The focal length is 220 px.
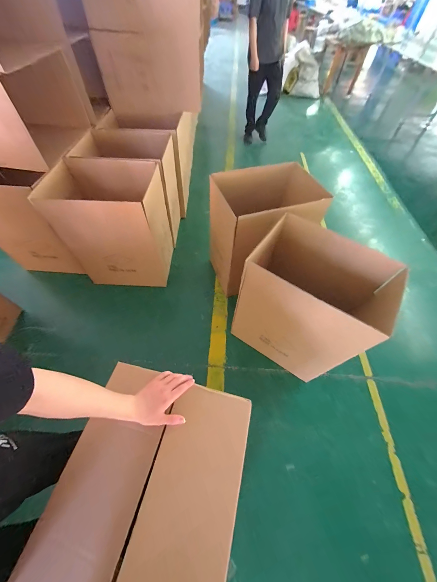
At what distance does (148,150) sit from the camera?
1695mm

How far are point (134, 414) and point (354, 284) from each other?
1.069 metres

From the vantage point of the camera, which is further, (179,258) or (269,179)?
(179,258)

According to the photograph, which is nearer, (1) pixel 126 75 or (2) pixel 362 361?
(2) pixel 362 361

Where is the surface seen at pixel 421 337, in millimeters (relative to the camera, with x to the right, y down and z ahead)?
(1577, 364, 1702)

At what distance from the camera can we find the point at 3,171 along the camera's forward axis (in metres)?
1.177

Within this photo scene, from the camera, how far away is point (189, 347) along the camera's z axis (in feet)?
4.937

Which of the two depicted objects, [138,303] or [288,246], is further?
[138,303]

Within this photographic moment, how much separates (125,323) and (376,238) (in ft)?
8.609

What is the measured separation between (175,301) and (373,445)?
1.492 m

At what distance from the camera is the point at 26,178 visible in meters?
1.175

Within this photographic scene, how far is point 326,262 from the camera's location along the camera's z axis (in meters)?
1.101

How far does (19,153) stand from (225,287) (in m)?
1.411

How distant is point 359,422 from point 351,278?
33.64 inches

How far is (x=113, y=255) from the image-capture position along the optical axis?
140.4 cm

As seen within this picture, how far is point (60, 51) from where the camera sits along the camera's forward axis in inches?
45.23

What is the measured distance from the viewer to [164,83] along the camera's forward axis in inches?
68.24

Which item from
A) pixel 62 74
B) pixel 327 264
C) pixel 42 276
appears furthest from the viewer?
pixel 42 276

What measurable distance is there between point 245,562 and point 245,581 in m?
0.101

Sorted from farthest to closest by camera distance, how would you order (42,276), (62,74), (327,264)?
(42,276), (62,74), (327,264)

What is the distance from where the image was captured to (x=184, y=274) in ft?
5.722

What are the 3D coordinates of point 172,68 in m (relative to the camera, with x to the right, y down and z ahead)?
(-0.356, -1.682, 1.671)

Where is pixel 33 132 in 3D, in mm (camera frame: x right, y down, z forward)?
(-1267, -1079, 1485)
